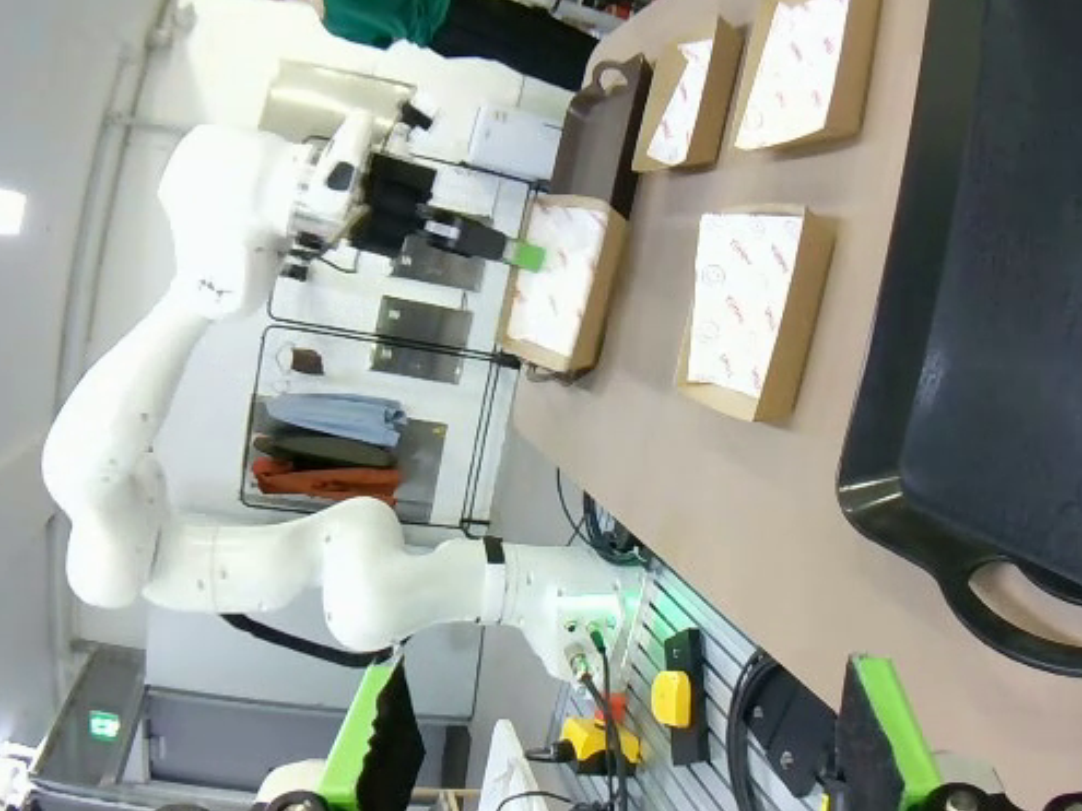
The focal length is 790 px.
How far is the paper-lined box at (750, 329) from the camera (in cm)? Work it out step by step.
True size ≈ 14.8 cm
Opposite edges: (737, 417), (771, 205)
Apparent size = √((771 − 737)² + (417 − 205)²) = 215 px
Distance = focal length × true size ÷ apparent size = 790 × 14.8 ÷ 215 = 54.4 cm
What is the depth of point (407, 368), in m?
4.141
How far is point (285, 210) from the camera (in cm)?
61.7
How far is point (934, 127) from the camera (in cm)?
37.8
